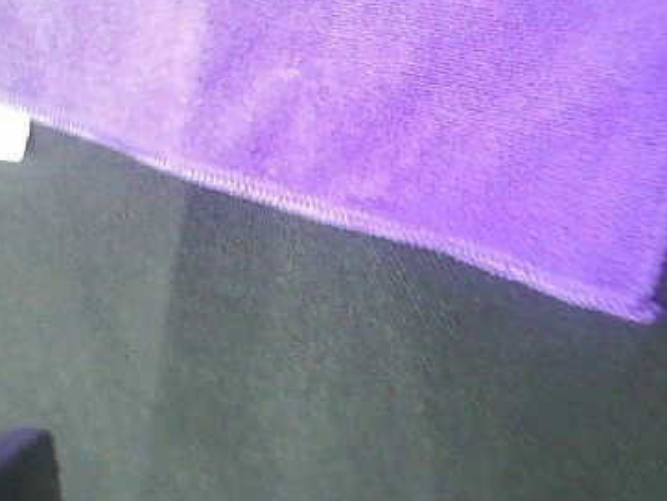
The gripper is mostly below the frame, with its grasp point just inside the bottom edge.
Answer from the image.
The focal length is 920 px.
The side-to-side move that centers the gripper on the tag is 148 millimeters left.
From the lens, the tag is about 352 millimeters away.
